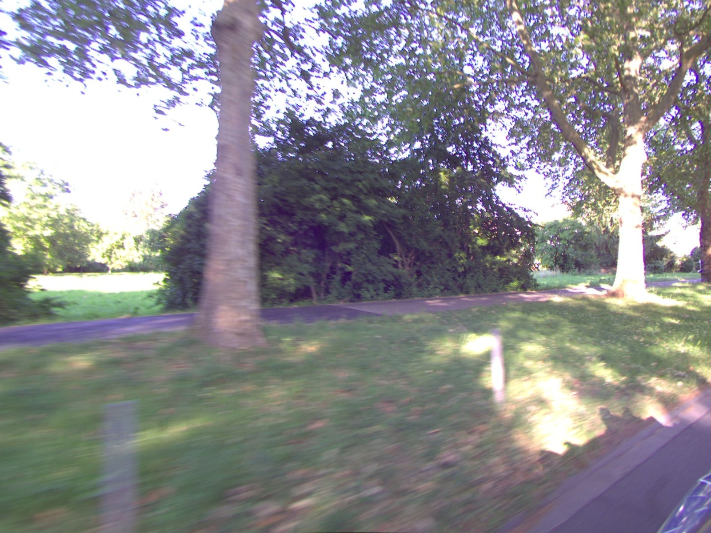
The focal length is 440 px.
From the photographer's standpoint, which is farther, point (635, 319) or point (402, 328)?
point (635, 319)

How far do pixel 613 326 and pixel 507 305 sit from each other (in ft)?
10.8

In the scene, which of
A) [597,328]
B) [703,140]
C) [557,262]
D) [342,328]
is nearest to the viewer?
[342,328]

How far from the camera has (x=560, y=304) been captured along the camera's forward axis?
13012 mm

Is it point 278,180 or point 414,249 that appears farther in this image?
point 414,249

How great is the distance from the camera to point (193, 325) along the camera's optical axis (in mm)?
5878

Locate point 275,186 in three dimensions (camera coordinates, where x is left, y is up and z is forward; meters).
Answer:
(2.31, 2.23, 12.73)

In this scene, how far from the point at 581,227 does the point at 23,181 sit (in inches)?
2187

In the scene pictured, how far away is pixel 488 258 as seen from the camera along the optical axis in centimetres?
2166

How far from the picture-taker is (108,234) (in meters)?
60.0

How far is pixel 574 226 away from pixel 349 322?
48.0 meters

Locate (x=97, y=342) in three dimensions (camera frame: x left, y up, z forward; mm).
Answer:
(3403, -968, 5854)

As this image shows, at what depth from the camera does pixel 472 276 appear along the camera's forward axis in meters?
20.2

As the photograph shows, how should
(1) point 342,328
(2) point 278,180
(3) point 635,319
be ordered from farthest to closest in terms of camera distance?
1. (2) point 278,180
2. (3) point 635,319
3. (1) point 342,328

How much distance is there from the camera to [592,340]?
7340 millimetres

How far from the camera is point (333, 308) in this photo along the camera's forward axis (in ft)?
36.2

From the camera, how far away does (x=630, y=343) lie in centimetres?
710

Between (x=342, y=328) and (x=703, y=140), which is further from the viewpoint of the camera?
(x=703, y=140)

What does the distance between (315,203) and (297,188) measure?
0.67m

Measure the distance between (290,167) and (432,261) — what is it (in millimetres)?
7945

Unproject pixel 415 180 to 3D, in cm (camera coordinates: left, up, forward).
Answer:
(-256, 353, 1868)

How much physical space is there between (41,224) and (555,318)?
137 feet

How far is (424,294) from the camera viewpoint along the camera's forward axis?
15156 millimetres
